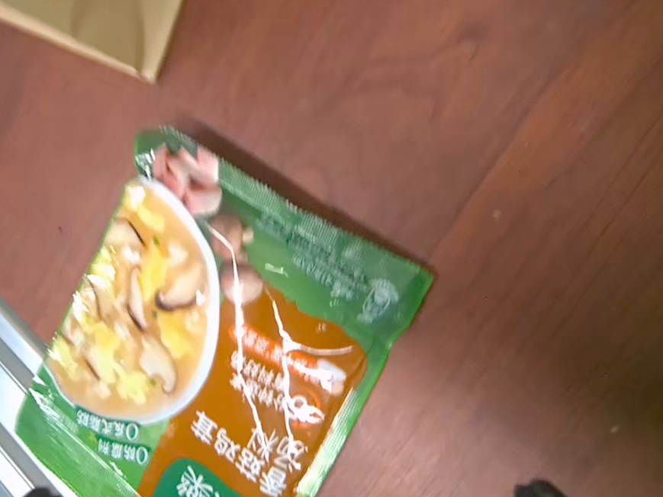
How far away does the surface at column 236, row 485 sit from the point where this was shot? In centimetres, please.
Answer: The camera is 19.7 centimetres from the surface at column 236, row 485.
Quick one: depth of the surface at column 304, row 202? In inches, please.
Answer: Roughly 7.8 inches from the viewpoint.
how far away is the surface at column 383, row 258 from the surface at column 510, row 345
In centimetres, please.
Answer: Around 5.1 centimetres, point to point.
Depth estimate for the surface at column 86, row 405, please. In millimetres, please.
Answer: Its depth is about 209 millimetres.
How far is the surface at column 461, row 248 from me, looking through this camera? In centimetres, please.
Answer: The surface at column 461, row 248 sits about 18.5 centimetres away.
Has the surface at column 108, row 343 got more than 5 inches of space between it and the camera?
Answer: Yes.
